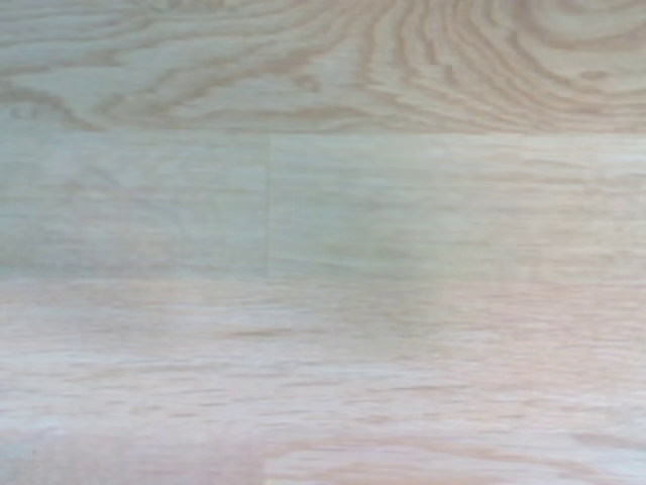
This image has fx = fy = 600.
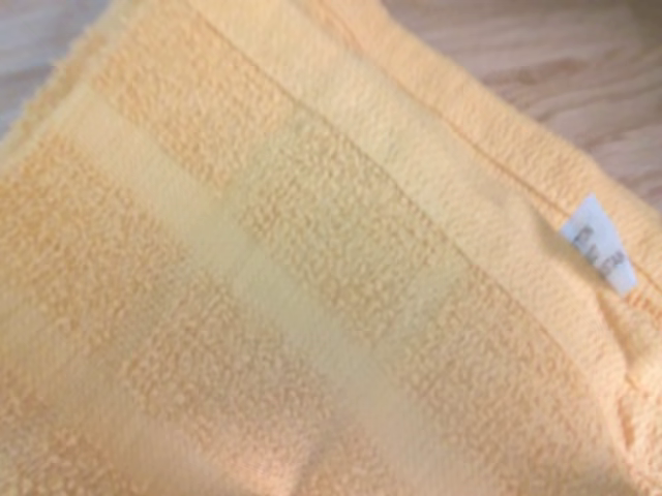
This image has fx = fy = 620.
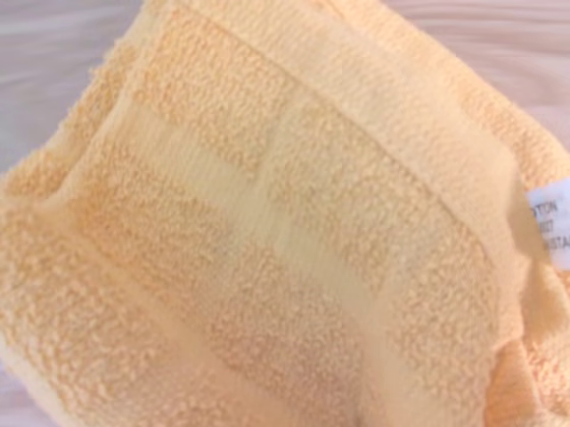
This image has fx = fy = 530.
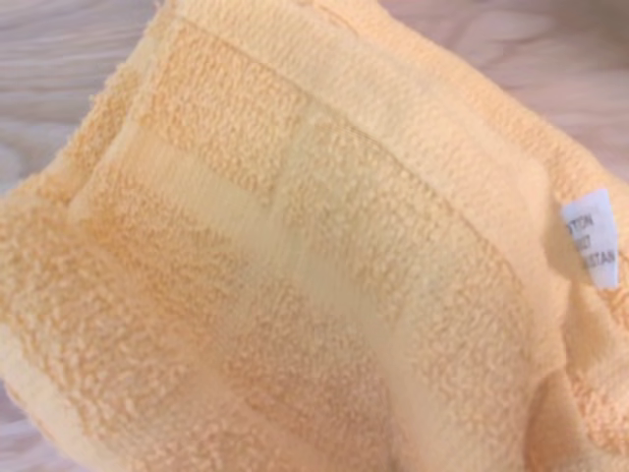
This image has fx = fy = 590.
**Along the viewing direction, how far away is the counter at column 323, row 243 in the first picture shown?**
212 mm.

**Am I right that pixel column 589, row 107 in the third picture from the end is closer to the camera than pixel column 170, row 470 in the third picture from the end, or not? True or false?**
False.

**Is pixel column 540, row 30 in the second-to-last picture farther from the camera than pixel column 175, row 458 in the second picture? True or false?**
True.

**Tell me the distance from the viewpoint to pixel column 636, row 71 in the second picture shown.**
206 mm.

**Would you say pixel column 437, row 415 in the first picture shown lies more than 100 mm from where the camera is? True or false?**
True.

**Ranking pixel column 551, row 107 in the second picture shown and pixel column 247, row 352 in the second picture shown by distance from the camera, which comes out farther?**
Pixel column 551, row 107 in the second picture shown.

